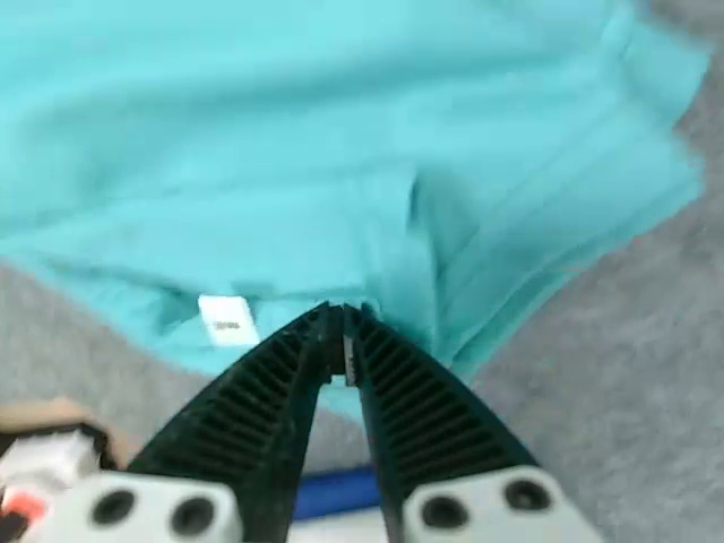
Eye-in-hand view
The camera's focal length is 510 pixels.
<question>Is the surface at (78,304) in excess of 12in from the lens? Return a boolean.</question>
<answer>False</answer>
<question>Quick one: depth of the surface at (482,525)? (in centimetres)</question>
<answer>Approximately 7.1cm.</answer>
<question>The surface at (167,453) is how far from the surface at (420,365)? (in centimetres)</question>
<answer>Approximately 5.1cm.</answer>
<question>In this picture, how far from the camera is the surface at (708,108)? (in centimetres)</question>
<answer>Approximately 12.9cm.</answer>
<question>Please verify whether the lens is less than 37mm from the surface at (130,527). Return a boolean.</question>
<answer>False</answer>
